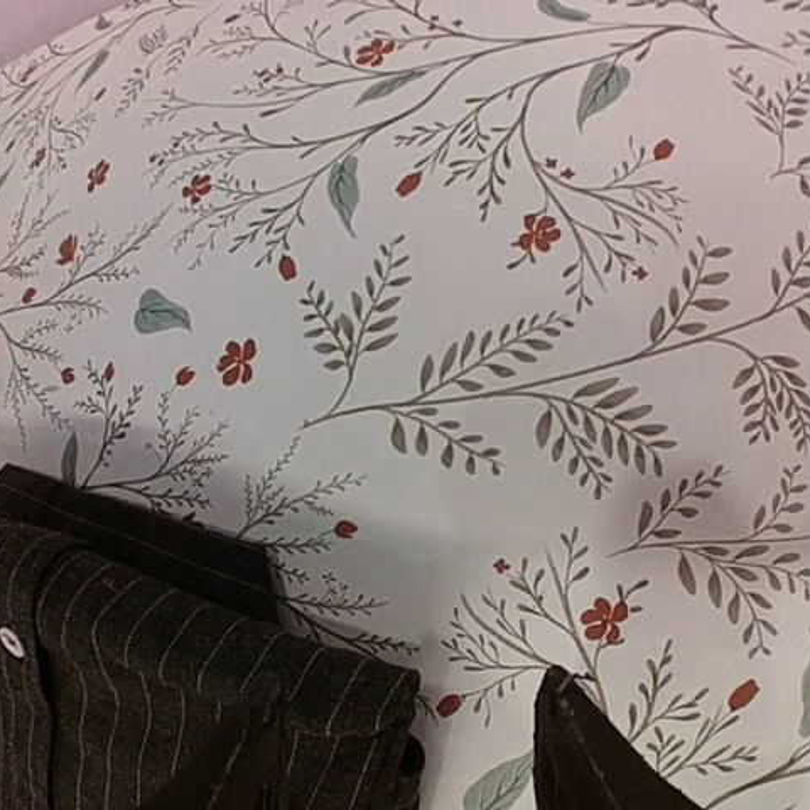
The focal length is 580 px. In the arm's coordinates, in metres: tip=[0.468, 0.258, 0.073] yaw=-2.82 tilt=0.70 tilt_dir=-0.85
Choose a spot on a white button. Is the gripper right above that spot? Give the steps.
White button: pixel (10, 640)
Going straight down, the gripper lands at: (480, 629)
Gap right in the picture ≈ -0.135 m
Gap up in the picture ≈ -0.010 m
Picture right, in the arm's axes = (cos(yaw), sin(yaw)) = (cos(-2.82), sin(-2.82)) = (-0.949, -0.316)
Picture up, in the arm's axes = (-sin(yaw), cos(yaw)) = (0.316, -0.949)
Move = gap right × picture right + gap up × picture up = -0.135 × (-0.949, -0.316) + (-0.010) × (0.316, -0.949) = (0.125, 0.052) m
Target = tip + move = (0.468, 0.258) + (0.125, 0.052) = (0.593, 0.310) m
Length of the move = √(0.125² + 0.052²) = 0.135 m
Lined up (within 0.02 m)? 0.135 ≥ 0.02, so no
